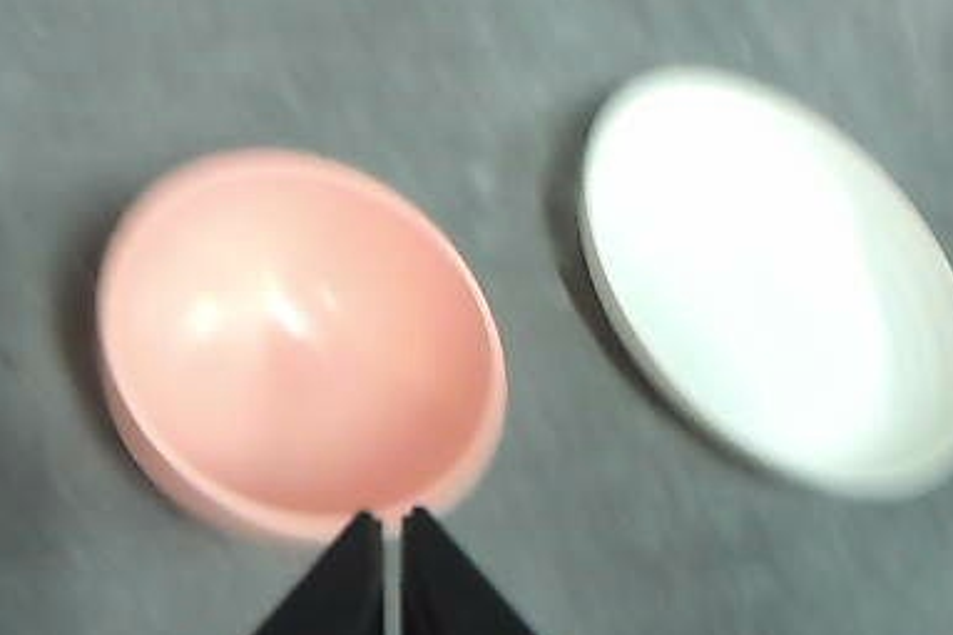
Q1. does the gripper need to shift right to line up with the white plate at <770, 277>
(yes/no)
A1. Yes

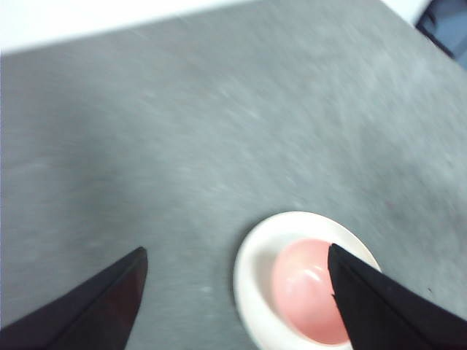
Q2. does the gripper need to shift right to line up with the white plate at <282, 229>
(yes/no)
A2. Yes

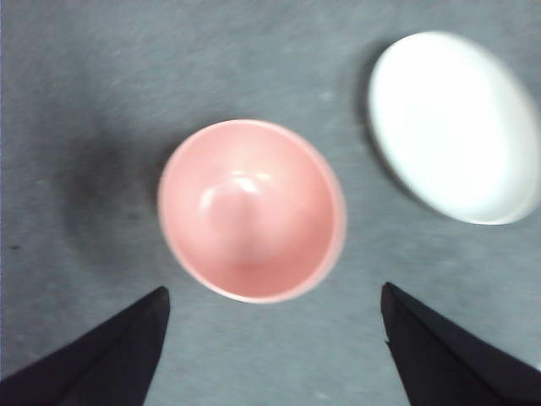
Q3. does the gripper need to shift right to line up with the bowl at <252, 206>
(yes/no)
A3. No

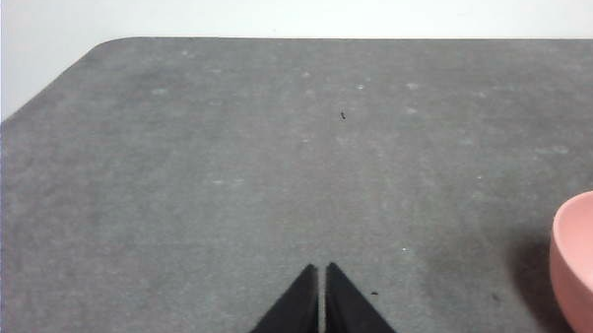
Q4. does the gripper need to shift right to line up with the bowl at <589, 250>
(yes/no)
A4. Yes

